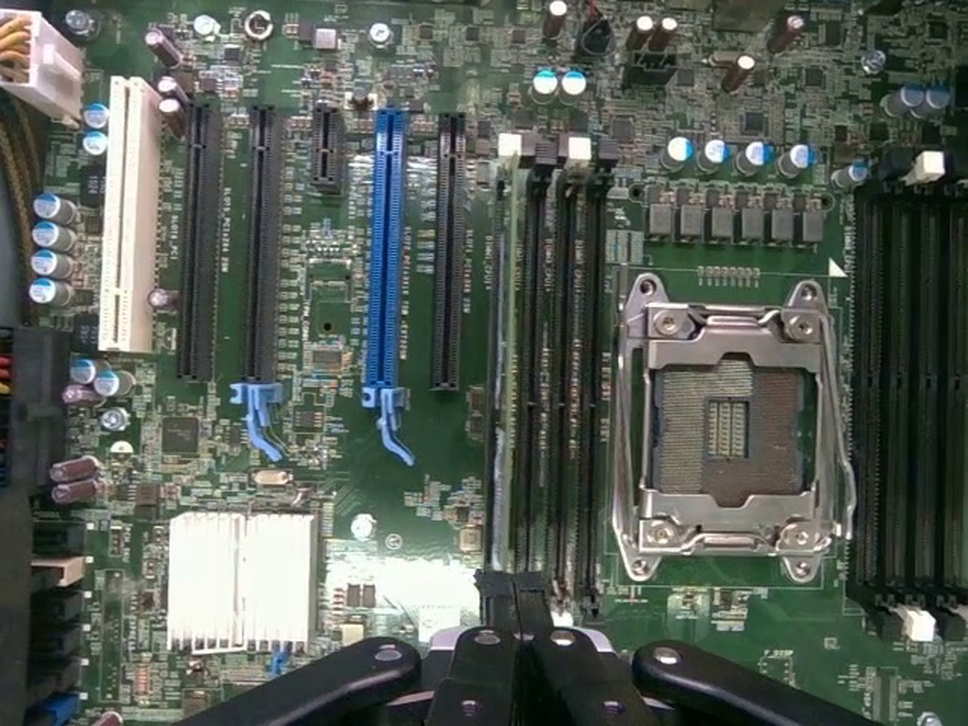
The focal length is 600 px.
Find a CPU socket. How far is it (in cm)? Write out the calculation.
Position in the image: (731, 465)
Endpoints: (732, 554), (737, 306)
Size in pixels = √((737 - 732)² + (554 - 306)²) = 248 px
Real size ≈ 8.3 cm
Depth = focal length · real size / size in pixels = 600 · 8.3 / 248 = 20.1 cm
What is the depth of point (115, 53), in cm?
19.7
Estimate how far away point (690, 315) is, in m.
0.20
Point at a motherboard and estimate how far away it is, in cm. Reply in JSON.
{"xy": [431, 295], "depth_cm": 19.9}
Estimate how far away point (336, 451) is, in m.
0.20
